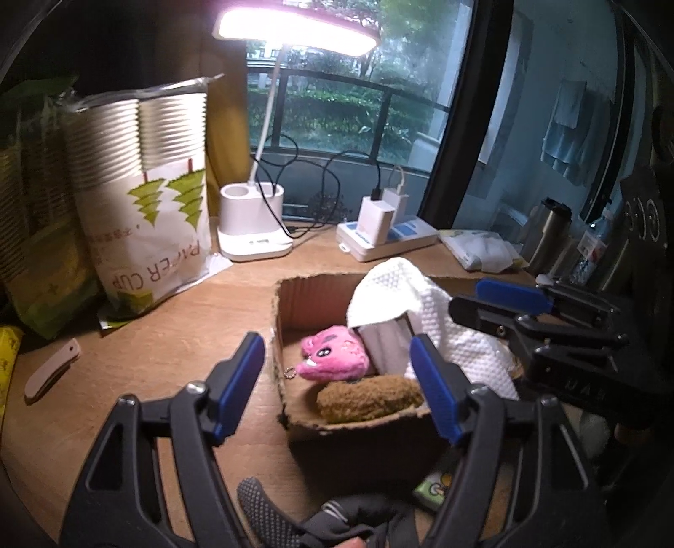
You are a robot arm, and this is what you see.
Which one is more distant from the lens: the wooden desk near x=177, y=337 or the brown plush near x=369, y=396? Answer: wooden desk
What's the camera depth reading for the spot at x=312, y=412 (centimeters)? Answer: 19
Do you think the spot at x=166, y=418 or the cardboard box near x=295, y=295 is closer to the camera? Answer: spot at x=166, y=418
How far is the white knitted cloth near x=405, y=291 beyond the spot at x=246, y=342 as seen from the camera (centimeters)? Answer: 10
